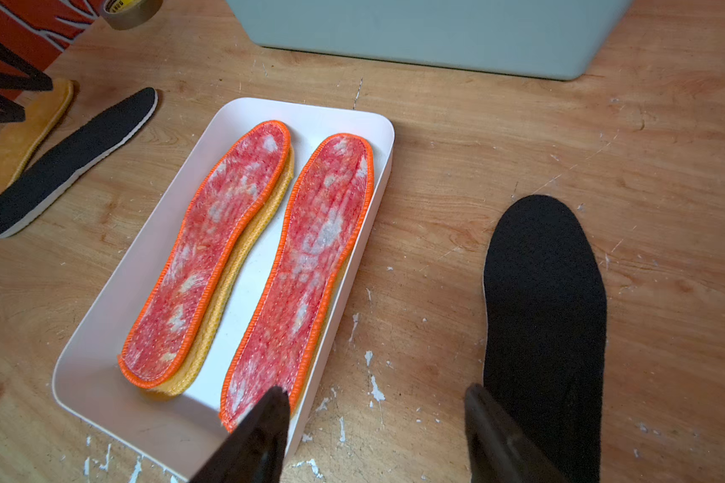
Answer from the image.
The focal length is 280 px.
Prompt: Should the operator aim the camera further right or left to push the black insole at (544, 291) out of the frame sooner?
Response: left

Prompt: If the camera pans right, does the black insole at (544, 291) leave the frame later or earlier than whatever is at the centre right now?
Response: later

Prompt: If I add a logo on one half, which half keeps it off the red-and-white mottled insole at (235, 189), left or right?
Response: right

